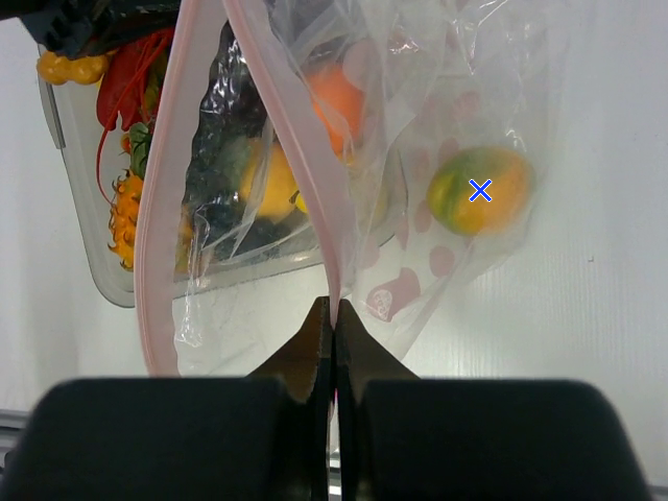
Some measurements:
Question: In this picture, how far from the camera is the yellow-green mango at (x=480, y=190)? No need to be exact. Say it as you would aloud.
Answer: thirty-seven centimetres

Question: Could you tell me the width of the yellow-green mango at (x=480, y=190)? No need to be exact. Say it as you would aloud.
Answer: nine centimetres

